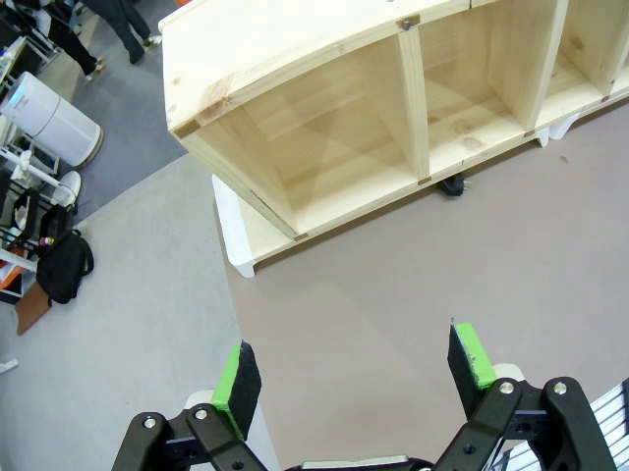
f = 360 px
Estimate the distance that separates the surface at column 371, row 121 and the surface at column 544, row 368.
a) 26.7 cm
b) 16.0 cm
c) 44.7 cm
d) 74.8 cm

c

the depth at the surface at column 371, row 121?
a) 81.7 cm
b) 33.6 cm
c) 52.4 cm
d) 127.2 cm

c

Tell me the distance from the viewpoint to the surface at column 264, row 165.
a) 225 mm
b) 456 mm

b

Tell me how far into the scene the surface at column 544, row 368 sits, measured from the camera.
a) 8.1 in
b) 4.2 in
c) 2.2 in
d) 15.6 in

d

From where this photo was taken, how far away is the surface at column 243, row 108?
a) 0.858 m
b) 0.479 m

b

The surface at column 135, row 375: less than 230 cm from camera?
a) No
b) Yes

b

